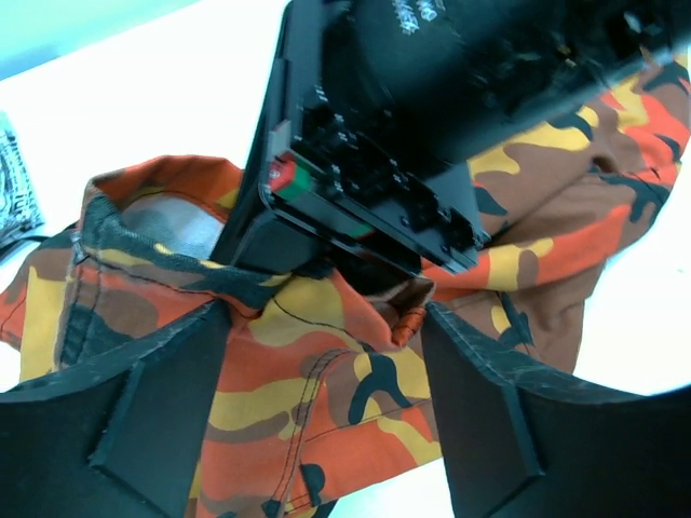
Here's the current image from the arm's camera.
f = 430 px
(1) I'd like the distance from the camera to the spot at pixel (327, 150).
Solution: 3.7 inches
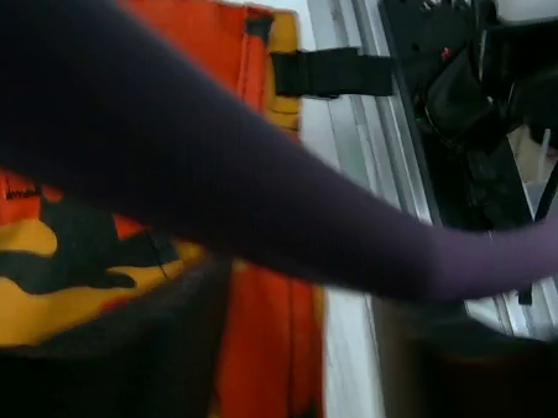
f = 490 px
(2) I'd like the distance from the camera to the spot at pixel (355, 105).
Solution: 12.3 inches
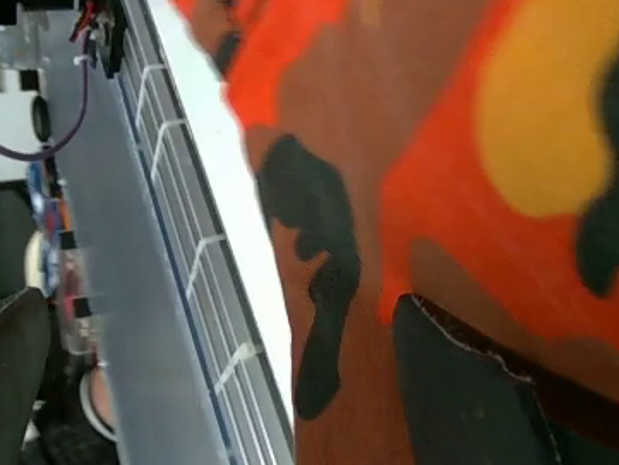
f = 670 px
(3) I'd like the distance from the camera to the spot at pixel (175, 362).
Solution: 20.0 inches
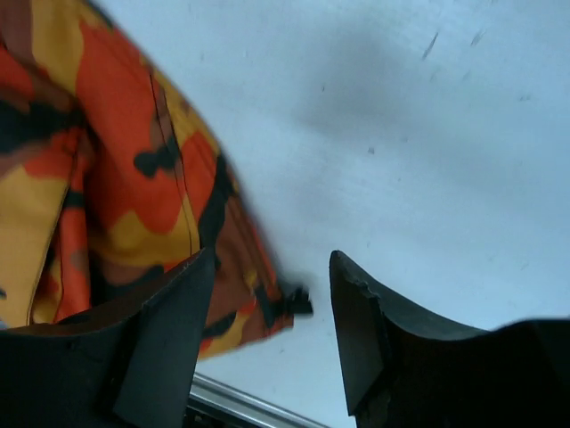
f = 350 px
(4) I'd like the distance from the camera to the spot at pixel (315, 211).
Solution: 10.3 inches
